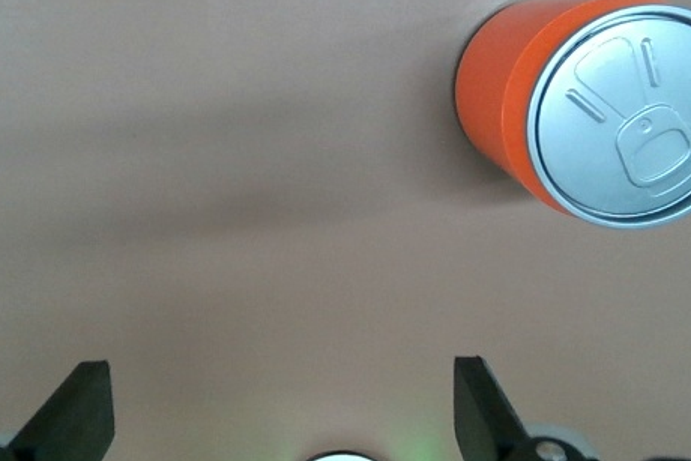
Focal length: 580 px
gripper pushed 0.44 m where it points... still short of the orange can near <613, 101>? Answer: no
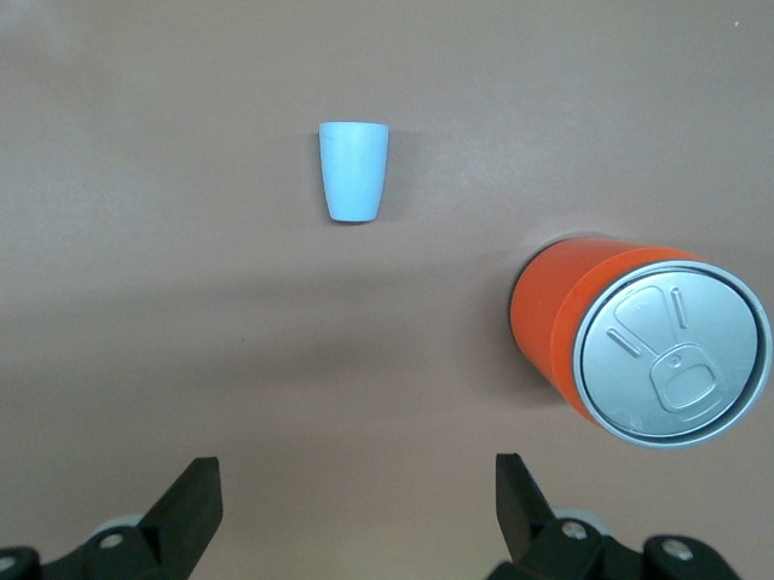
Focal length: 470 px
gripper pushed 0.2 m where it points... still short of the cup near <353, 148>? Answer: yes
